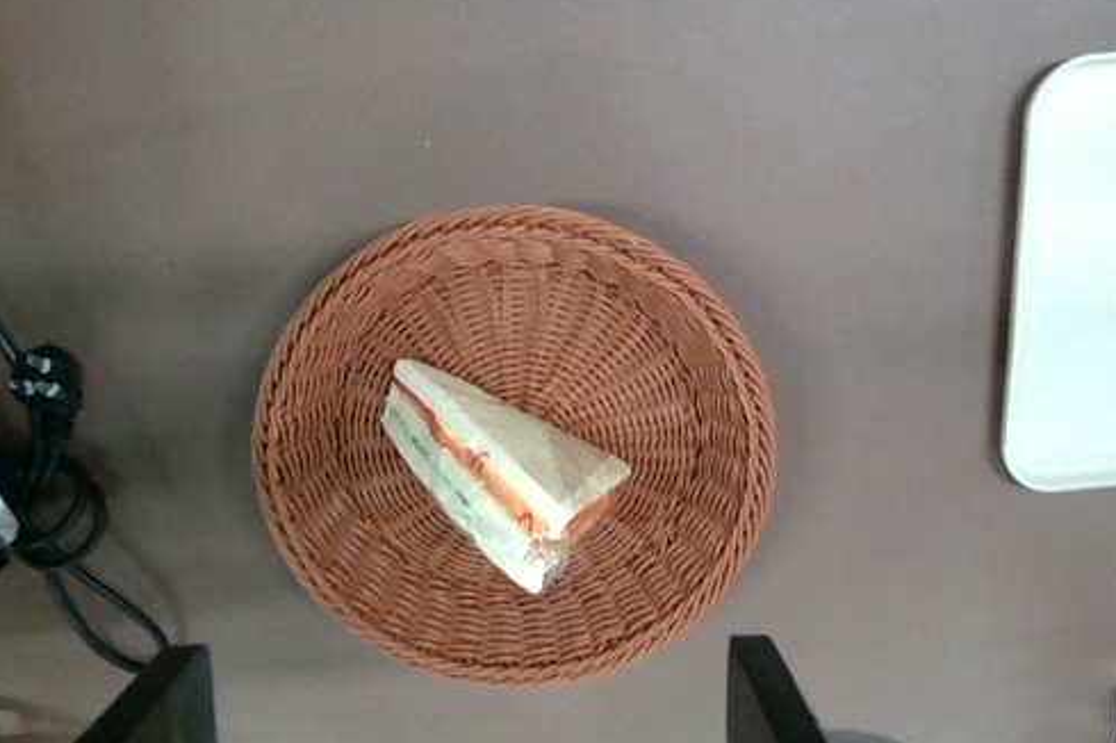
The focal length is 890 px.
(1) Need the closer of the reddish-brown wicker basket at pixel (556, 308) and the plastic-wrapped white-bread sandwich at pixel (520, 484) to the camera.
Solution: the plastic-wrapped white-bread sandwich
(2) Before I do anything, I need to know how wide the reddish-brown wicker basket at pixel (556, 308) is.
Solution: 288mm
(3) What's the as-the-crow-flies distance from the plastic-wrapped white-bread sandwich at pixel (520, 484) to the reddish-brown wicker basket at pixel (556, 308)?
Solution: 114mm
